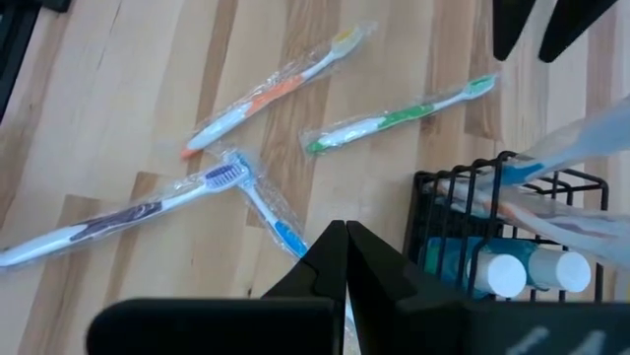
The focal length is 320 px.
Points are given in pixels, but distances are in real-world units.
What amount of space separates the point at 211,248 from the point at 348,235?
17.9cm

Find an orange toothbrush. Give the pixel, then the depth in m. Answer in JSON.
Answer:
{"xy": [276, 94], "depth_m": 0.265}

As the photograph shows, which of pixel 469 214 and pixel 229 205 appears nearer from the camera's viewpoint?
pixel 469 214

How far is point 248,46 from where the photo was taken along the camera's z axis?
269 mm

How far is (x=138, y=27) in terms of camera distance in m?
0.255

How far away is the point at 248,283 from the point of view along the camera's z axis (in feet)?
0.801

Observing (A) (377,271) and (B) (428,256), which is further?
(B) (428,256)

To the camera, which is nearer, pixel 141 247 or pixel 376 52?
pixel 141 247

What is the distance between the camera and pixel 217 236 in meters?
0.245

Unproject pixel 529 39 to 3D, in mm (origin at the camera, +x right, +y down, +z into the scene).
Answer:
(218, -140, 321)

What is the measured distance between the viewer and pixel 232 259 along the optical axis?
244 millimetres

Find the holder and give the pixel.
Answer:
(497,232)

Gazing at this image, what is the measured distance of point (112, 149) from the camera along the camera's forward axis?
24.0 cm

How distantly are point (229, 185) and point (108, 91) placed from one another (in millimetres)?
123

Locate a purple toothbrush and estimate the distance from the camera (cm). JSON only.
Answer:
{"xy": [129, 219], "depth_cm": 22.2}

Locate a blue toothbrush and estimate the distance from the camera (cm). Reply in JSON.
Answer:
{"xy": [271, 219], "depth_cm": 25.0}

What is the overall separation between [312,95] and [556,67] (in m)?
0.256

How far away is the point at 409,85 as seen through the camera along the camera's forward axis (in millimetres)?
290

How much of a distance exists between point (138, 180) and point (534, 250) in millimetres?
275

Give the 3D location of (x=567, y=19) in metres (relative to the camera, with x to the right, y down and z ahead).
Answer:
(0.153, -0.096, 0.191)

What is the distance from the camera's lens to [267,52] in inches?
10.68
